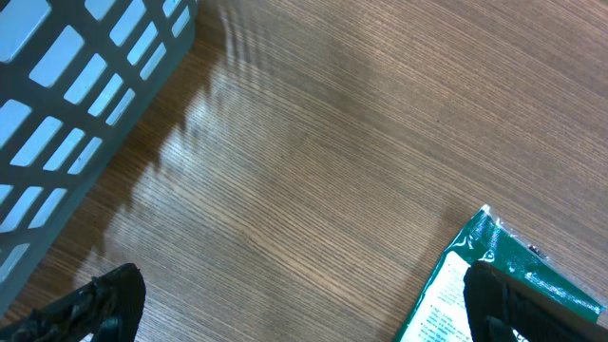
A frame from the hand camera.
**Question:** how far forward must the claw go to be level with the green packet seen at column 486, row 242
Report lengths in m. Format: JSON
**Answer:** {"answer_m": 0.128}

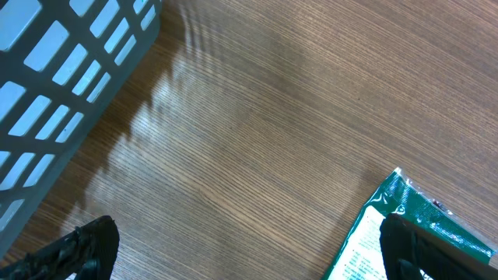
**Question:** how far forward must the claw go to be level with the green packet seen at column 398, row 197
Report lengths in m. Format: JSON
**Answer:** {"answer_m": 0.128}

